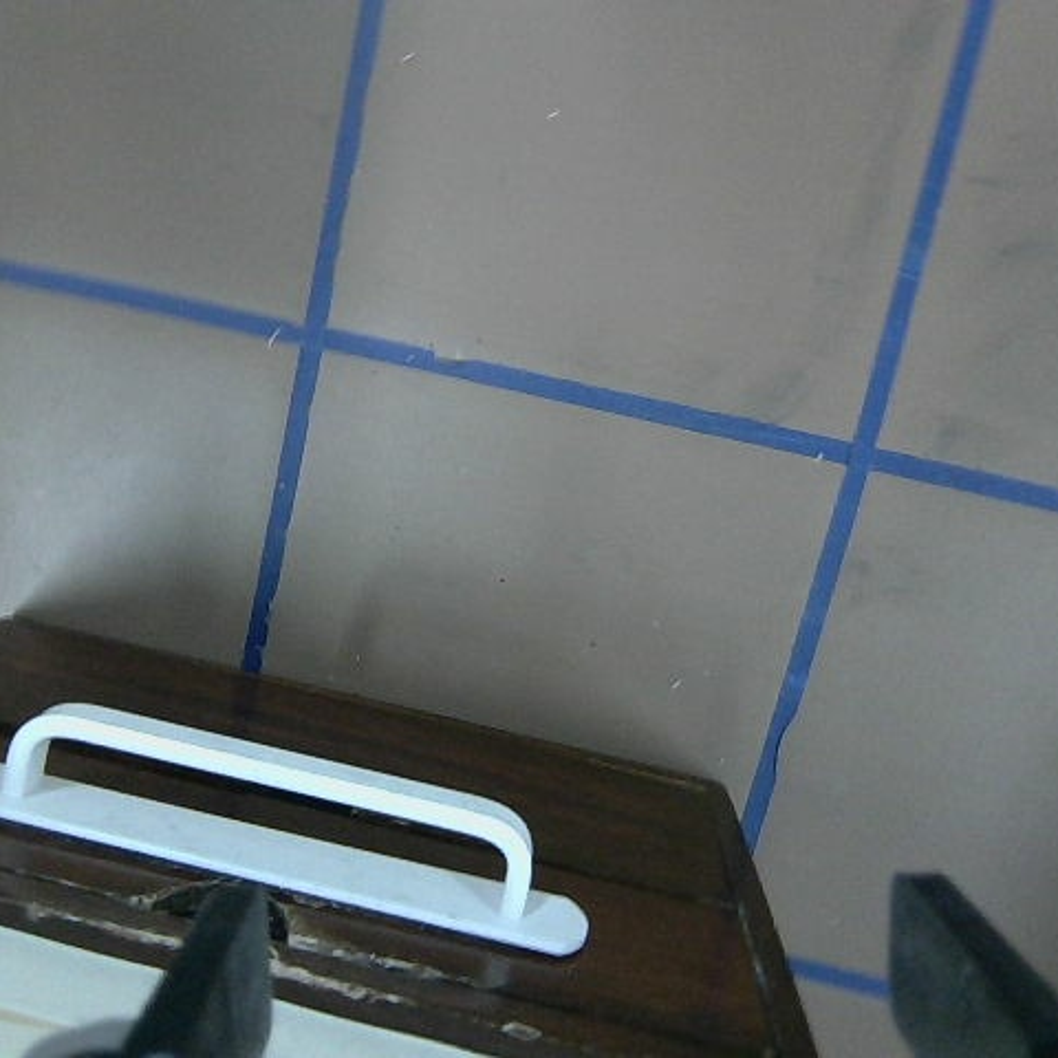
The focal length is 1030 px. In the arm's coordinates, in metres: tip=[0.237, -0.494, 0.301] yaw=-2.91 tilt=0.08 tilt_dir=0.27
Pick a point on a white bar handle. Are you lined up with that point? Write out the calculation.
White bar handle: pixel (419, 803)
Going straight down, the gripper lands at: (579, 579)
Error right in the picture ≈ -0.049 m
Error up in the picture ≈ -0.043 m
Picture right, in the arm's axes = (cos(yaw), sin(yaw)) = (cos(-2.91), sin(-2.91)) = (-0.973, -0.230)
Picture up, in the arm's axes = (-sin(yaw), cos(yaw)) = (0.230, -0.973)
Move = error right · picture right + error up · picture up = -0.049 · (-0.973, -0.230) + (-0.043) · (0.230, -0.973) = (0.038, 0.053) m
Target = tip + move = (0.237, -0.494) + (0.038, 0.053) = (0.275, -0.441) m
Length of the move = √(0.038² + 0.053²) = 0.065 m
Lined up (within 0.02 m)? 0.065 ≥ 0.02, so no
